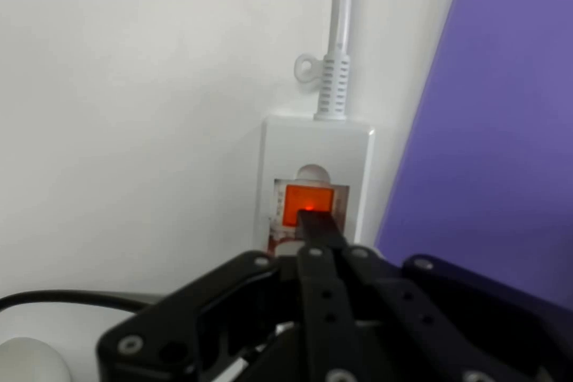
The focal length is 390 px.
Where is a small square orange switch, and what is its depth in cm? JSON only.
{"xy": [306, 198], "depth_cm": 17.4}
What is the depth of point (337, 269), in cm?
12.6
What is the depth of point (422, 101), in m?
0.194
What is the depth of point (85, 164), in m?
0.228
